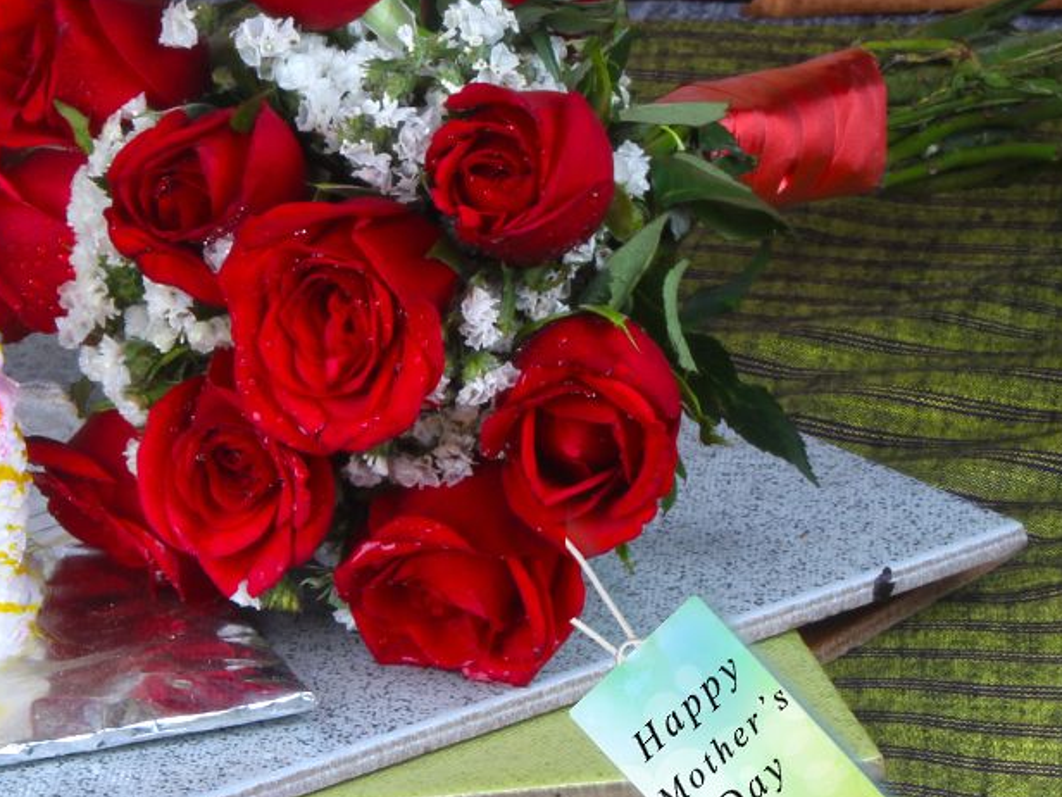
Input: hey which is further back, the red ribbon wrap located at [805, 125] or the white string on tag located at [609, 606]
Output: The red ribbon wrap
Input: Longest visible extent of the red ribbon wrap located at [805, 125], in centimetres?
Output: 6.7 centimetres
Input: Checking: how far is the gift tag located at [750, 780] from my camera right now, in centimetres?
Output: 79.1 centimetres
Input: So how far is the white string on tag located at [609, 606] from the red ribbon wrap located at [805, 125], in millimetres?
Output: 267 millimetres
